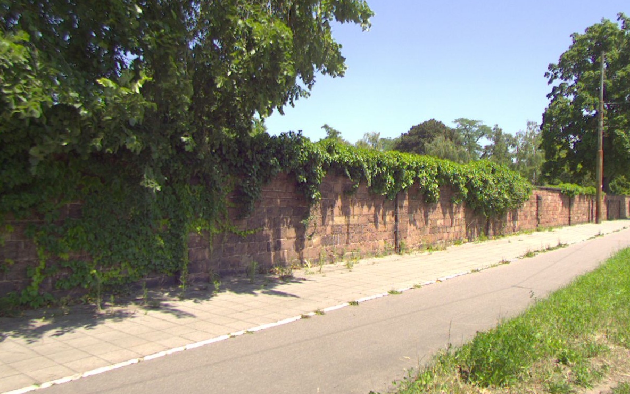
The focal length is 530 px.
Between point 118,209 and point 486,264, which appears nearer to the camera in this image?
point 118,209

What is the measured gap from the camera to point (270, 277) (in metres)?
8.92

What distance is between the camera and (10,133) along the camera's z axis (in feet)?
18.1

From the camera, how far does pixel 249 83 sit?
21.5 ft

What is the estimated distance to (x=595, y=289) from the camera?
802cm

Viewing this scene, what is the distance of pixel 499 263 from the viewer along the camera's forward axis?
11888 millimetres

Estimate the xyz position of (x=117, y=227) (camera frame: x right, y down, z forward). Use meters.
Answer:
(-2.63, 0.38, 6.95)

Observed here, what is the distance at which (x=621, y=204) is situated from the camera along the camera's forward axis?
1772 inches

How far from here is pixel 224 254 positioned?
8.65 meters

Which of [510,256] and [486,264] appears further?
[510,256]

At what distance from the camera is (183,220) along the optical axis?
7.78m

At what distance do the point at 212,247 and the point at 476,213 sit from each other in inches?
463

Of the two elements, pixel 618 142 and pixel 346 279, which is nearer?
pixel 346 279

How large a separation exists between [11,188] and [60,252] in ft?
3.02

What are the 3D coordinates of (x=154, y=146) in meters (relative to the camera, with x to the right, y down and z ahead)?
(-1.98, -0.60, 6.47)

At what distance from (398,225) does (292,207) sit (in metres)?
4.17

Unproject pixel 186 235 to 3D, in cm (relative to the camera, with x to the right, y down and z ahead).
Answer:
(-191, 55, 777)

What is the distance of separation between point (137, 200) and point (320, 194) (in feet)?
13.7

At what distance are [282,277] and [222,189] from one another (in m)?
1.73

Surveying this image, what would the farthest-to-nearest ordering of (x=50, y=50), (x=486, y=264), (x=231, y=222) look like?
(x=486, y=264) → (x=231, y=222) → (x=50, y=50)

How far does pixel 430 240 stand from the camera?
48.6 ft

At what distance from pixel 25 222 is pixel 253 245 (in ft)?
12.8

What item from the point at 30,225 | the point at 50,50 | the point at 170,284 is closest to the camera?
the point at 50,50
